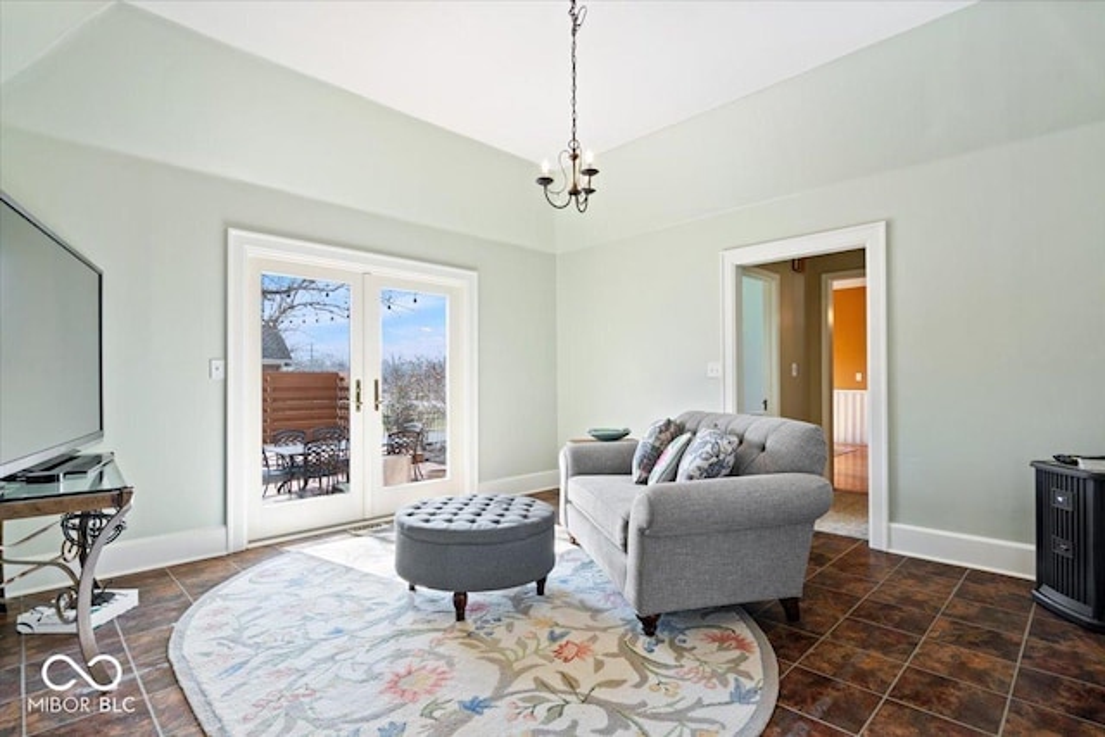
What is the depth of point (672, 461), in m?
2.914
